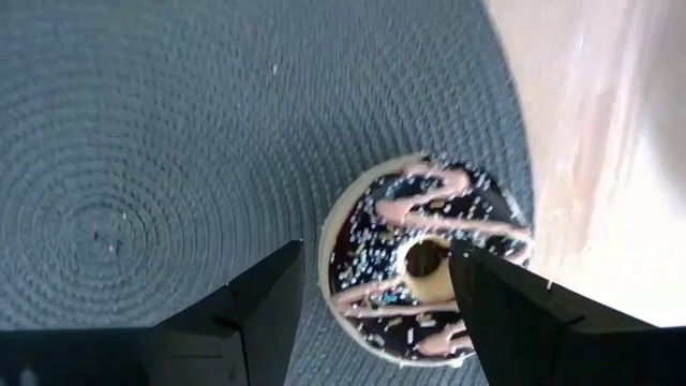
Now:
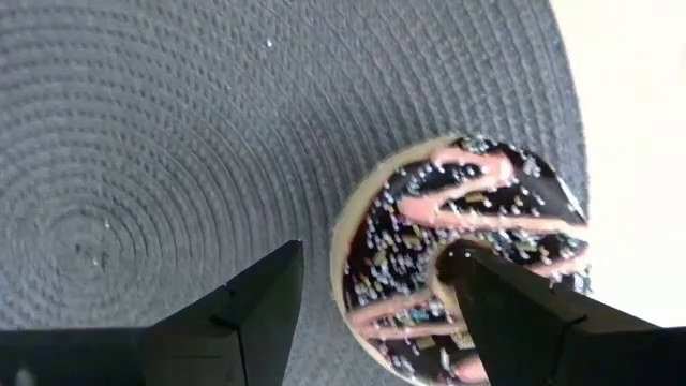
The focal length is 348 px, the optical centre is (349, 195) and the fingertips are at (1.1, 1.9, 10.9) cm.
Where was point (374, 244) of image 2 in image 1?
[355, 239]
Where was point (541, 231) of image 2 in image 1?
[490, 232]
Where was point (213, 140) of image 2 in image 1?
[222, 147]
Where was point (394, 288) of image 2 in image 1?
[370, 275]
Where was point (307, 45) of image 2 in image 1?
[305, 72]
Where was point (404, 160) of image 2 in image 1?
[383, 171]
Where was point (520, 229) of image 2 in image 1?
[473, 231]
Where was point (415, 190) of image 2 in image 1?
[390, 196]
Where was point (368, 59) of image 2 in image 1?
[356, 86]
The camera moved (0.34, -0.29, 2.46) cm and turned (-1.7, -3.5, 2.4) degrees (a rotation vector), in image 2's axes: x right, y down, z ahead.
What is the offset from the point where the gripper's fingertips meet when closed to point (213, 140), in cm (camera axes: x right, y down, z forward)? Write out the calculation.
Match in image 1: (222, 147)
Lens distortion: small
With the camera's turn undone = (222, 147) rotated by (1.7, 3.5, -2.4) degrees = (243, 142)
Parallax in x = 243 - 213 = 30 px
Pixels from centre = 243 - 349 = -106 px
Depth = (focal length * move right - pixels from centre * move ahead) / parallax = (348 * 0.34 - (-106) * 2.46) / 30 = (118.32 - (-260.76)) / 30 = 379.08 / 30 = 12.6 cm
Right of the camera = (x - centre x) * depth / focal length = (213 - 349) * 12.6 / 348 = -4.9 cm
Down from the camera = (y - centre y) * depth / focal length = (140 - 195) * 12.6 / 348 = -2.0 cm
Offset = (right, down, depth) - fingertips = (-4.9, -2.0, 12.6) - (1.1, 1.9, 10.9) = (-6.0, -3.9, 1.7) cm
Between the fingers? no
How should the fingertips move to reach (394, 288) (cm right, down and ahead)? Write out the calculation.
Match in image 1: (370, 275)
Lens distortion: small
With the camera's turn undone = (370, 275) rotated by (1.7, 3.5, -2.4) degrees = (394, 263)
Parallax in y = 263 - 288 = -25 px
Pixels from centre = 263 - 195 = 68 px
Depth = (focal length * move down - pixels from centre * move ahead) / parallax = (348 * (-0.29) - 68 * 2.46) / (-25) = (-100.92 - 167.28) / (-25) = -268.2 / (-25) = 10.7 cm
Right of the camera = (x - centre x) * depth / focal length = (394 - 349) * 10.7 / 348 = 1.4 cm
Down from the camera = (y - centre y) * depth / focal length = (288 - 195) * 10.7 / 348 = 2.9 cm
Offset = (right, down, depth) - fingertips = (1.4, 2.9, 10.7) - (1.1, 1.9, 10.9) = (0.3, 1.0, -0.2) cm
Between the fingers? yes
